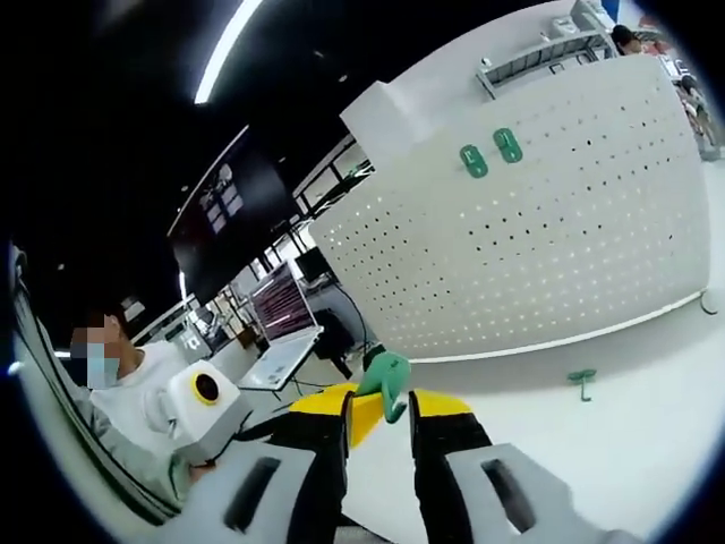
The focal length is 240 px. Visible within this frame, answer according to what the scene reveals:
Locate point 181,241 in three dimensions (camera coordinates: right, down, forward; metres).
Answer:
(-0.744, -0.140, 0.687)

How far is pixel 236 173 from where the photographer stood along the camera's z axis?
1.868 feet

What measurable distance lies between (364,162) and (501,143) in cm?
381.9

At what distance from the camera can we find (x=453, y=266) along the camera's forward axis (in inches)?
13.80

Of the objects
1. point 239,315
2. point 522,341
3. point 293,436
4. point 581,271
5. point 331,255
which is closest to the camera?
point 293,436

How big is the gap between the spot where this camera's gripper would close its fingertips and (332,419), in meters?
0.058

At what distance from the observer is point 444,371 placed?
0.433 m

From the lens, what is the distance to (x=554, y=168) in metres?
0.204

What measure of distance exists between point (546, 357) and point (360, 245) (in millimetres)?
377

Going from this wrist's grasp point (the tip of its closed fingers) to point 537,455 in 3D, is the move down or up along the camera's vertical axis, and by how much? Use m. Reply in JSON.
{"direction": "down", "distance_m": 0.154}

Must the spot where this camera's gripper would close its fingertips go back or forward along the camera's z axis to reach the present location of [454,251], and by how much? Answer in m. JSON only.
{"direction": "forward", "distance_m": 0.209}

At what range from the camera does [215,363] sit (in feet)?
10.600

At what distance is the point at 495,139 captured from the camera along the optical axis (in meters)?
0.228

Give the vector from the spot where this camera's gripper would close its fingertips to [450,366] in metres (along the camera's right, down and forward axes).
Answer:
(0.134, 0.118, 0.308)

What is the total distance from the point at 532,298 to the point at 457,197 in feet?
0.608

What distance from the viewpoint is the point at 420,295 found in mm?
412

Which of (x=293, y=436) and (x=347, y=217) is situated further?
(x=347, y=217)

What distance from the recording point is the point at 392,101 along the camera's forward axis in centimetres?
222.1

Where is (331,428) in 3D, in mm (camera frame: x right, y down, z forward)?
(-16, 52, 71)

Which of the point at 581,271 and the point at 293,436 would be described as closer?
the point at 293,436

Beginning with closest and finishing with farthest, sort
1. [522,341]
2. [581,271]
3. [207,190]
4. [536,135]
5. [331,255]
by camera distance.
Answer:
1. [536,135]
2. [581,271]
3. [522,341]
4. [331,255]
5. [207,190]

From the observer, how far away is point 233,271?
2.270 ft

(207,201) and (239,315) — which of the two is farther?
(239,315)

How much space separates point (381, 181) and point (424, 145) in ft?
0.294

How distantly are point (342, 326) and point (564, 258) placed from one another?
2.778m

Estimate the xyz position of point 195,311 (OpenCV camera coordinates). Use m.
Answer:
(-3.950, 0.709, 4.117)

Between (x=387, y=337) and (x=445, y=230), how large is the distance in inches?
11.19
